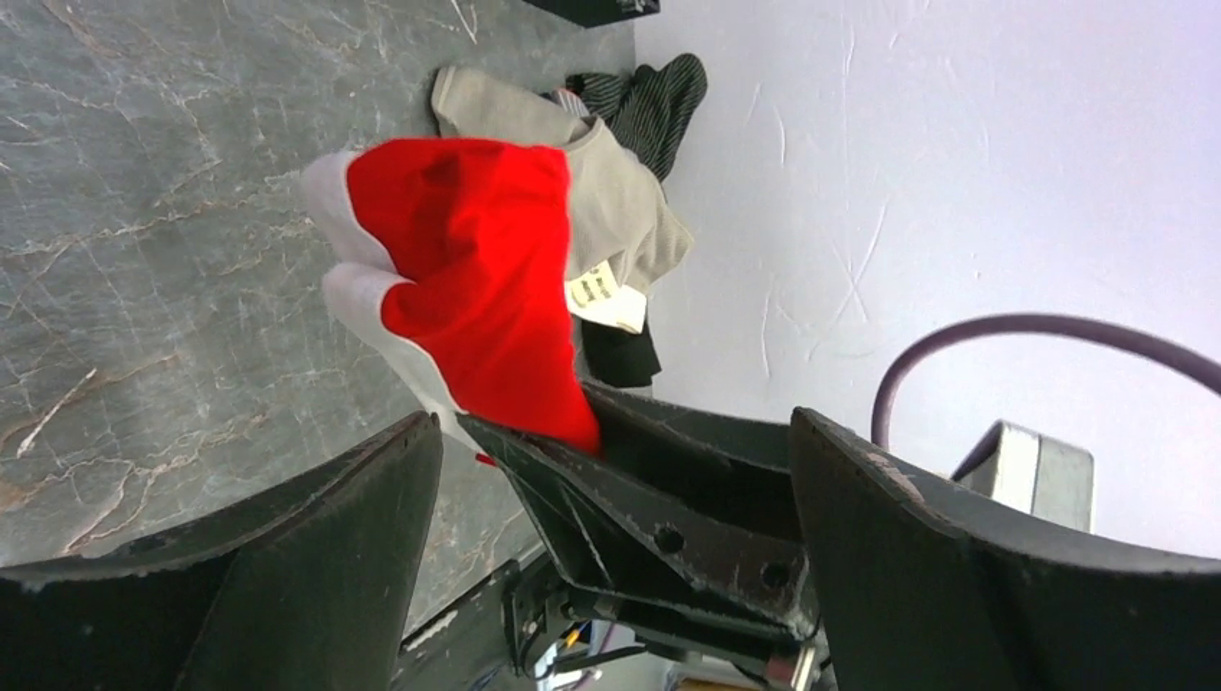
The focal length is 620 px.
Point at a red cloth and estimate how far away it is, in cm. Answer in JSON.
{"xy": [460, 200], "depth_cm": 13.4}
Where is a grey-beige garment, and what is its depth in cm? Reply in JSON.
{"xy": [629, 233], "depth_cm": 49.9}
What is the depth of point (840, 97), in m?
0.70
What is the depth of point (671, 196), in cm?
78.5
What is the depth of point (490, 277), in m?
0.14
